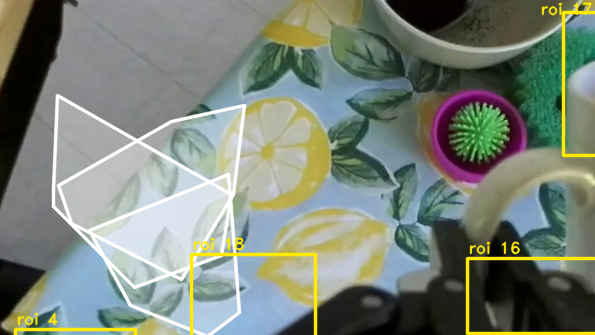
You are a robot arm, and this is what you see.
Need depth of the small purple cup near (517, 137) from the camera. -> 353 mm
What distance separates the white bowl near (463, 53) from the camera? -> 341 mm
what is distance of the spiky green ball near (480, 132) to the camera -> 354 mm
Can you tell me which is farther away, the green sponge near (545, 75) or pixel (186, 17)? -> pixel (186, 17)
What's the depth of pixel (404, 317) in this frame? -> 121 mm
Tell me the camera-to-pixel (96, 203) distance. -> 1208 mm
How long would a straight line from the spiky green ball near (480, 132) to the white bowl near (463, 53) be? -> 50 mm
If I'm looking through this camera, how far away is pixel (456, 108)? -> 366 mm
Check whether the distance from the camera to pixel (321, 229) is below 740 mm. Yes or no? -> yes
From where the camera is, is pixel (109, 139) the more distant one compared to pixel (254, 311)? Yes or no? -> yes
